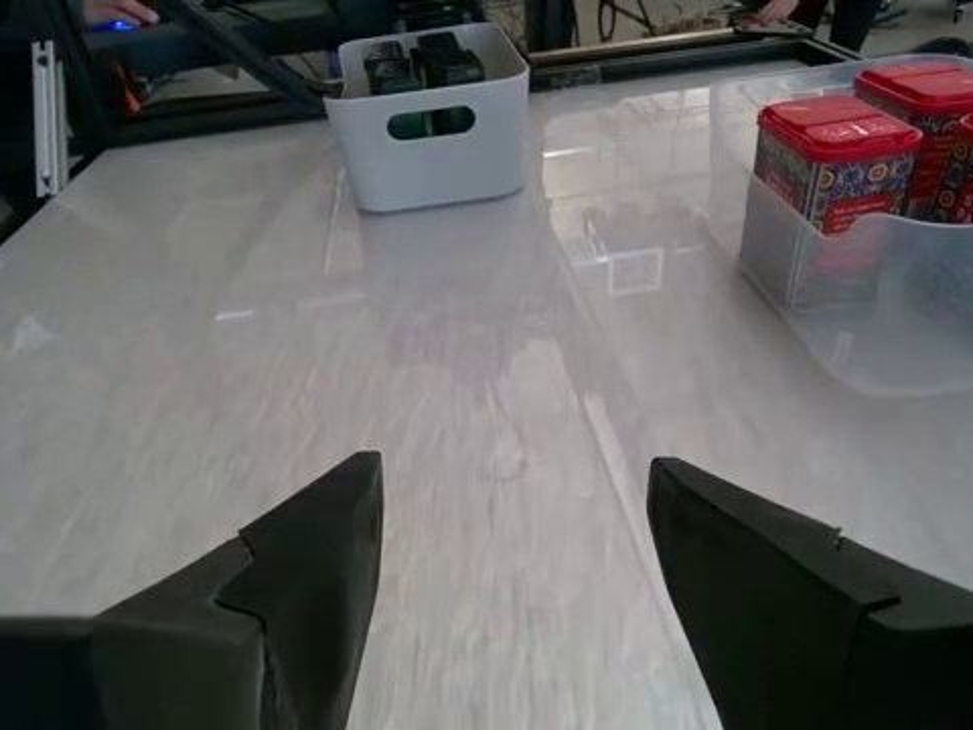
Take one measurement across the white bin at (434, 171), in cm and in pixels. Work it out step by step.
True size ≈ 13.1 cm
Edge pixels: (335, 131), (526, 104)
Size in the image = sqrt((526 - 335)^2 + (131 - 104)^2) = 193 px
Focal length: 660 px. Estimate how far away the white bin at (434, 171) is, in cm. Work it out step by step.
Distance = focal length * true size / size in the image = 660 * 13.1 / 193 = 44.8 cm
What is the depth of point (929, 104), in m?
0.304
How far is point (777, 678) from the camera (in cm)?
7.1
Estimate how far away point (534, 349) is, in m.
0.321
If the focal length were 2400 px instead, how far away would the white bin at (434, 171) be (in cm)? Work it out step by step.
Distance = focal length * true size / size in the image = 2400 * 13.1 / 193 = 162.9 cm
